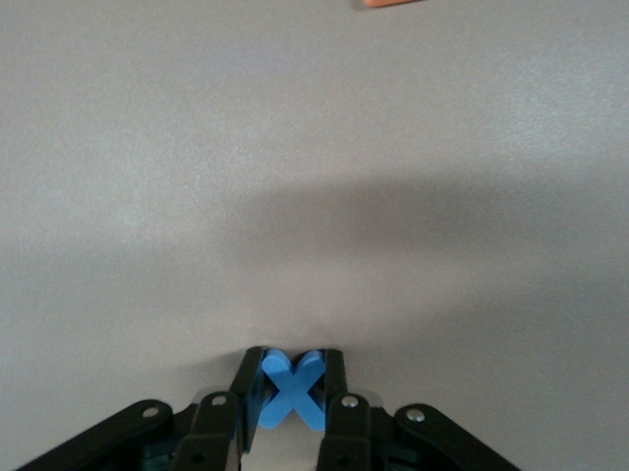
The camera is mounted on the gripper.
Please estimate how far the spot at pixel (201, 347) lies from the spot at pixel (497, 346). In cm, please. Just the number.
12.2

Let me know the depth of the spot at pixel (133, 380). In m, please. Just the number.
0.160

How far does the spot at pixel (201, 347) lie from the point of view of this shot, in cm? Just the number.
15.8

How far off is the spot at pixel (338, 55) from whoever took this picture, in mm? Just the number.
143

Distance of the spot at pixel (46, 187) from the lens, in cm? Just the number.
15.1

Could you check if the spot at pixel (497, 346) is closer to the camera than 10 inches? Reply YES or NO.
YES.

